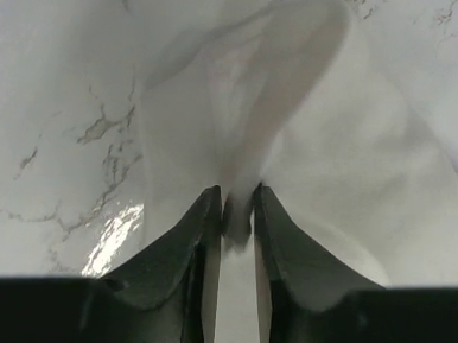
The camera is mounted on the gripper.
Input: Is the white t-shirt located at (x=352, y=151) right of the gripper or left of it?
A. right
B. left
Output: A
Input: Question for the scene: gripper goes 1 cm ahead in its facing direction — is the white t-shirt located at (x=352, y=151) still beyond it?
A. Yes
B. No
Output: A
